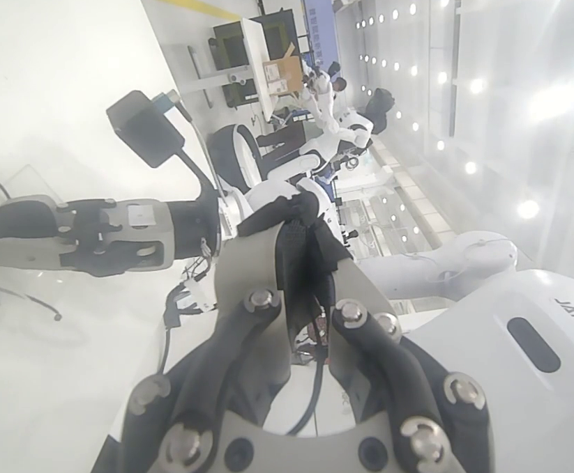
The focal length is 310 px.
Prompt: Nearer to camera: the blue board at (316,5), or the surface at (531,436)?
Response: The closer one is the surface at (531,436).

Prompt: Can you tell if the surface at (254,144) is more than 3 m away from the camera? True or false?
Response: False

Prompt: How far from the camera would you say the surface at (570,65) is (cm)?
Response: Around 289 cm.

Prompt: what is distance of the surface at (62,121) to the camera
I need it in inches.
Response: Close to 15 in.

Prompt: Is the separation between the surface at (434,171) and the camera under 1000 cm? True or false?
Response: True

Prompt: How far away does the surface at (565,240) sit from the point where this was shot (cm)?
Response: The surface at (565,240) sits about 330 cm away.

